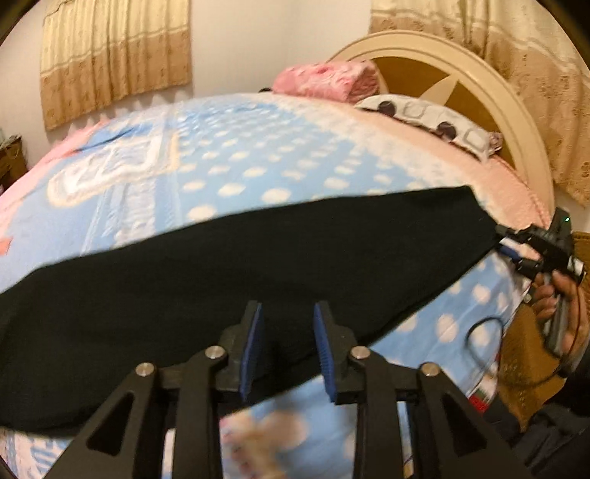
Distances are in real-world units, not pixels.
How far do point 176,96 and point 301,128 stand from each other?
6.144ft

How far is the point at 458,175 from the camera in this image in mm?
430

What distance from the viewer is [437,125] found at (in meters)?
0.67

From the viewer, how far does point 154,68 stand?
4.349 ft

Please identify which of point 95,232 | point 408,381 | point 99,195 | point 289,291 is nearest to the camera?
point 408,381

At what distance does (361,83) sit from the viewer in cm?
103.7

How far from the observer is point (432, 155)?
1.678ft

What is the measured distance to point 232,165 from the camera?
34.6 centimetres

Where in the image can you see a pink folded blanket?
[324,78]

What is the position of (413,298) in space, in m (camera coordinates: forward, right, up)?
(0.191, 0.110, -0.053)

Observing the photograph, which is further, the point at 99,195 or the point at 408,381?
the point at 99,195

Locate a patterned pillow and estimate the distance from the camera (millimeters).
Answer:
[428, 124], 702 millimeters

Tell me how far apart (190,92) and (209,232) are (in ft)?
7.26

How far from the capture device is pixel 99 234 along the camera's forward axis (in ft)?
0.67

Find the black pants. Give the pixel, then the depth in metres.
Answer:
(217,285), 0.164 metres

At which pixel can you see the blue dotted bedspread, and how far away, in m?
(232, 167), 0.339 m

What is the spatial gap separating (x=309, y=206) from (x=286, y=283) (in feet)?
0.32

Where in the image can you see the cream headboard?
(486, 94)

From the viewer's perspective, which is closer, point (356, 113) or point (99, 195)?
point (99, 195)

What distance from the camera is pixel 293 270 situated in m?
0.18

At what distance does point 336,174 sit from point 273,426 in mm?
316

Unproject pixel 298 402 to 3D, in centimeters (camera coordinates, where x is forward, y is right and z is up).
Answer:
(12.8, 0.4, -10.7)

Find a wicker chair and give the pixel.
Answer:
(524,351)
